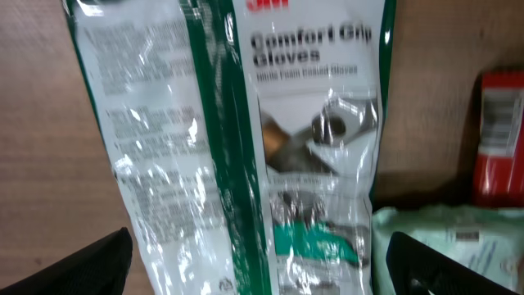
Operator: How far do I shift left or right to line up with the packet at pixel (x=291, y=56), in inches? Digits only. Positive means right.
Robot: +0.5
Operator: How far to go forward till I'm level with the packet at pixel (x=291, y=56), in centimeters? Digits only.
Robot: 4.2
